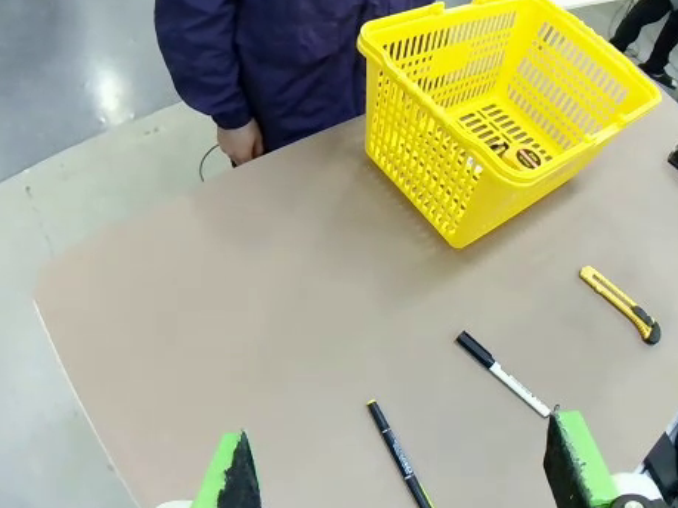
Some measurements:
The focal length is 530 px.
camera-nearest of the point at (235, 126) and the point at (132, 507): the point at (235, 126)
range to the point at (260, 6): 69.5 cm
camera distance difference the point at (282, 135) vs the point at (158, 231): 26.0 cm
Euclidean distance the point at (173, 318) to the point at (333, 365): 17.8 cm
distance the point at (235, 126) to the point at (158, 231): 30.9 cm
